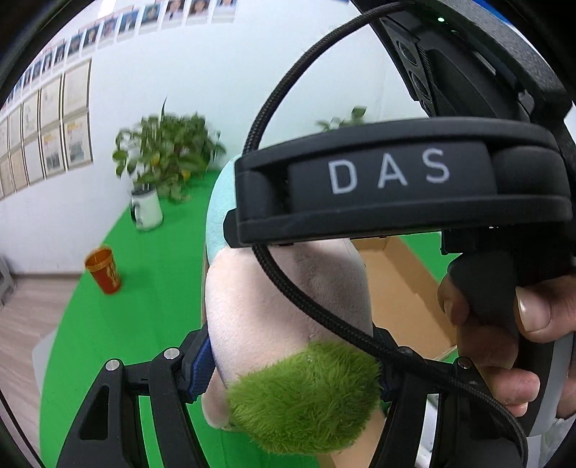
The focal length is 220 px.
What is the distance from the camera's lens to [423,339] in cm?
39.0

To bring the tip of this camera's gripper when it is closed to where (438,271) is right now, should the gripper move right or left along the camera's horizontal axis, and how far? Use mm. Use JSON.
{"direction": "right", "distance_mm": 503}

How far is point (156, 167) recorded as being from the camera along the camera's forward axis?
2.806 feet

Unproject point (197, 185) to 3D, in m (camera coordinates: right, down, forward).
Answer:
(-0.438, -0.302, 0.991)

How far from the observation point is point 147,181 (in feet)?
2.678

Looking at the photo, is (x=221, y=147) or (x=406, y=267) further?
(x=221, y=147)

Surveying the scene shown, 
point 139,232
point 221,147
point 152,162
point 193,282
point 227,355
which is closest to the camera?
point 227,355

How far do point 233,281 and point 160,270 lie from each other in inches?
20.86

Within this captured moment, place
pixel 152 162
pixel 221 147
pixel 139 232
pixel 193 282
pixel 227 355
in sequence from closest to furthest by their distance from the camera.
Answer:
pixel 227 355
pixel 193 282
pixel 139 232
pixel 152 162
pixel 221 147

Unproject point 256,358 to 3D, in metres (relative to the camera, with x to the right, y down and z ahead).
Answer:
(-0.013, 0.045, 0.081)

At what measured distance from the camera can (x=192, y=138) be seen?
91.2cm

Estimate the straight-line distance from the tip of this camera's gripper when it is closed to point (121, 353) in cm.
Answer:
41.1

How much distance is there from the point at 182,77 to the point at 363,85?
1015 mm

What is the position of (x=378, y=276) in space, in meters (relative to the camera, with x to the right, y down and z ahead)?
(0.240, 0.076, 0.555)

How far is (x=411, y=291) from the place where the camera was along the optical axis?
514 millimetres

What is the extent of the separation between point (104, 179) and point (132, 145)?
1.008 feet

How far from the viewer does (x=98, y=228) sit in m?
1.106

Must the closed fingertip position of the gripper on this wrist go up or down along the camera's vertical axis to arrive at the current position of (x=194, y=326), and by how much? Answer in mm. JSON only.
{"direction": "down", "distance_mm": 124}

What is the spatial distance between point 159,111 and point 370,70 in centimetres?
122.5

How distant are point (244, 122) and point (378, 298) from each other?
1043 millimetres

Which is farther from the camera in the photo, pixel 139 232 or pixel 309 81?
pixel 309 81

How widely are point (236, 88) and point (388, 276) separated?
42.94 inches

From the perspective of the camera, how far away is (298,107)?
3.439ft

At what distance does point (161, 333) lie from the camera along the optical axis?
37.3cm

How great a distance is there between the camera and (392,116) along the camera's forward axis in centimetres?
105.7

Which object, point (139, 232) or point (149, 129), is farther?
point (149, 129)

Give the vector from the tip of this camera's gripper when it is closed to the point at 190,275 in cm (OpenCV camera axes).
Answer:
(-24.2, 3.4, 38.6)
